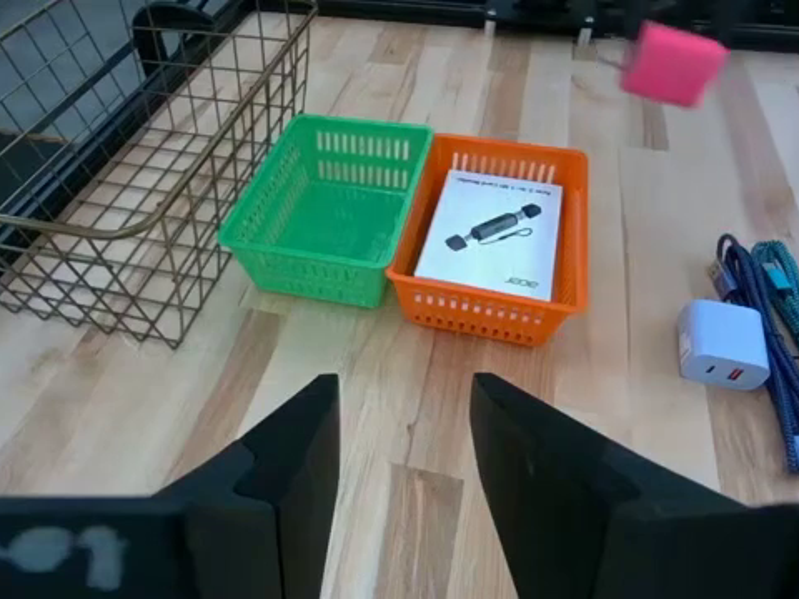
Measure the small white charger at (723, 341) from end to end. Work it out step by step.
Actual size ≈ 5.0 cm
Opposite edges: (723, 303), (723, 385)
Size in pixels = 385 − 303 = 82 px
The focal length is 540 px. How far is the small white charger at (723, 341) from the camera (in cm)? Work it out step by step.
Distance from the camera = focal length × actual size ÷ size in pixels = 540 × 5.0 ÷ 82 = 32.9 cm
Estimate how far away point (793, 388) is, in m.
0.31
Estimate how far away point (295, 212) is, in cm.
43.6
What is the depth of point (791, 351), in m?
0.34
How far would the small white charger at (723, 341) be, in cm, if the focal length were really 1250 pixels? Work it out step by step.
Distance from the camera = focal length × actual size ÷ size in pixels = 1250 × 5.0 ÷ 82 = 76.2 cm
